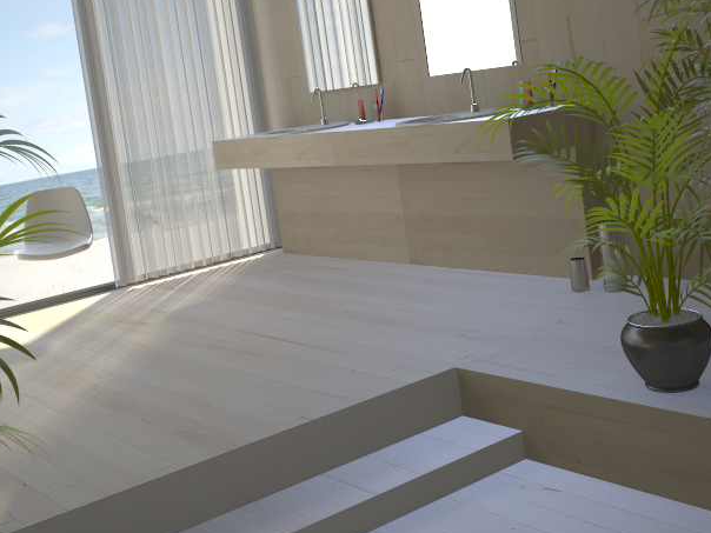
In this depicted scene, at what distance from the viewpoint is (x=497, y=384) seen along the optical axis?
3.53m

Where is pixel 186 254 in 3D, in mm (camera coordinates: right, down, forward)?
(-1019, -70, 6261)

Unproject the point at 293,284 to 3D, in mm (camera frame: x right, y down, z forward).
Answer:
(-328, 91, 5529)

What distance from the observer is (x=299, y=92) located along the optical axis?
6308mm

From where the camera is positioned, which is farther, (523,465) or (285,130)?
(285,130)

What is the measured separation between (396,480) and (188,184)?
341 centimetres

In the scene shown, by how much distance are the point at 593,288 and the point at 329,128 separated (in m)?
1.78

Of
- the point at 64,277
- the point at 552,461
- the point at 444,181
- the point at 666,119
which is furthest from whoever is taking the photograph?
the point at 64,277

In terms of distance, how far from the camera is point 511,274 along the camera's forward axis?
5.04m

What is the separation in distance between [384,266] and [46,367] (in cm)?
199

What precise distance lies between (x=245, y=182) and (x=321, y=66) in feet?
3.03

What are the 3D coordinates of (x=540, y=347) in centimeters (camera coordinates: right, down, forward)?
(65, 28, 377)

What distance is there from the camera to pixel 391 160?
16.3 feet

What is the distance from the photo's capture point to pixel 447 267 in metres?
5.42

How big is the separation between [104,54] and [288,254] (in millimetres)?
1671

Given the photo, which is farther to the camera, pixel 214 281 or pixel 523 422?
pixel 214 281

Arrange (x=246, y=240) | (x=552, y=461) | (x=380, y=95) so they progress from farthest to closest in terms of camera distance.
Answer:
(x=246, y=240) → (x=380, y=95) → (x=552, y=461)

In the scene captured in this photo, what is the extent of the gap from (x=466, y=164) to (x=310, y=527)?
8.46 feet

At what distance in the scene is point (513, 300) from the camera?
452 centimetres

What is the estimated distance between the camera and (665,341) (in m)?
3.05

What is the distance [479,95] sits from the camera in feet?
16.9

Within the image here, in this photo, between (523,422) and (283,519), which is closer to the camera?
(283,519)

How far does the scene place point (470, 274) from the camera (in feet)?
17.0
